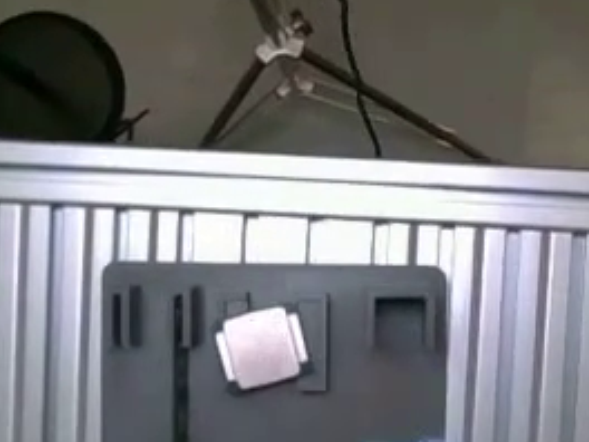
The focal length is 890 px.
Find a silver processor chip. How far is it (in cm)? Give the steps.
Position in the image: (259, 342)
Edge pixels: (222, 358), (302, 338)
Span in the image = √((302 - 222)² + (358 - 338)²) = 82 px
True span ≈ 4.8 cm
Distance from the camera = focal length · true span / span in the image = 890 · 4.8 / 82 = 52.1 cm
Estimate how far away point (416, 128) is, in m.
1.283
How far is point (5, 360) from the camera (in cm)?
53.6
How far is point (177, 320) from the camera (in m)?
0.519
